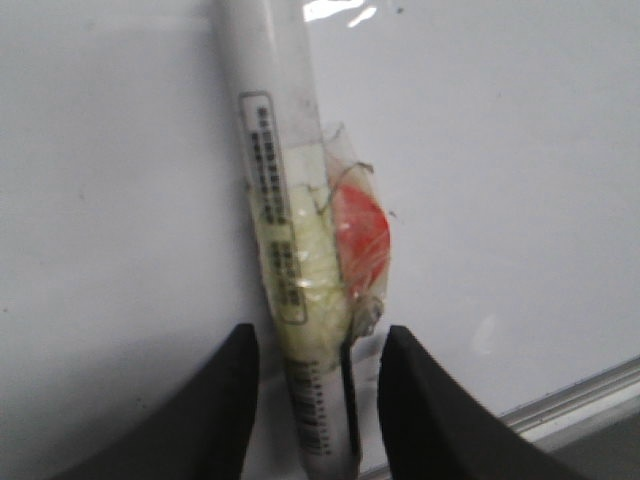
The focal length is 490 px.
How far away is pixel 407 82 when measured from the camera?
4.45 inches

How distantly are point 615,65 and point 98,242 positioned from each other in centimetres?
13.0

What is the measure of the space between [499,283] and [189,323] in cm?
8.3

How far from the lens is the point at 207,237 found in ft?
0.37

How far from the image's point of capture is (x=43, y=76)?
0.10m

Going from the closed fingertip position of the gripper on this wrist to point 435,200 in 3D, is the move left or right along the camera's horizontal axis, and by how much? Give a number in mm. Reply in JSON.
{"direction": "right", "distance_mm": 29}

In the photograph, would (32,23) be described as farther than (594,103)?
No

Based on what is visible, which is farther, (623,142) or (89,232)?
(623,142)

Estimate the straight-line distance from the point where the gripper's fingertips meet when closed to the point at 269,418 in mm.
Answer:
27

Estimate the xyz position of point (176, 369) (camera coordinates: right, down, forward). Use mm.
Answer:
(-35, 36, 119)

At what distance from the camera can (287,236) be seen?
0.307ft

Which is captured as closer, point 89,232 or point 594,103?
point 89,232

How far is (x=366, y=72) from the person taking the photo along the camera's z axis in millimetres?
110

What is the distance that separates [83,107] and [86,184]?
0.051 feet

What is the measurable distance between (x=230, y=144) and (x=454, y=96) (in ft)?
0.18

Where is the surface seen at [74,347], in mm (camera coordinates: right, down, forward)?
(-55, 29, 112)

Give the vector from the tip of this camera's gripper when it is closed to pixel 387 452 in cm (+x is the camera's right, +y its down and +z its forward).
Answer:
(1.6, 2.2, 0.1)

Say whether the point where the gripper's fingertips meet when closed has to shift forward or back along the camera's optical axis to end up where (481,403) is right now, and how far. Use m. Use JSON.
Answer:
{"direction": "back", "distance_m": 0.034}

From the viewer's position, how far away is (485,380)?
0.14 metres

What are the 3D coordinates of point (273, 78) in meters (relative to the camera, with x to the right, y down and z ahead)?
(-0.008, -0.025, 0.086)

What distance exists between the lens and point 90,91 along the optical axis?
0.322ft

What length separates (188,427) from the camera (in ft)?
0.24

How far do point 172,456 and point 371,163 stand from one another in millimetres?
75

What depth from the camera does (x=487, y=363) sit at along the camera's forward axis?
0.470 feet
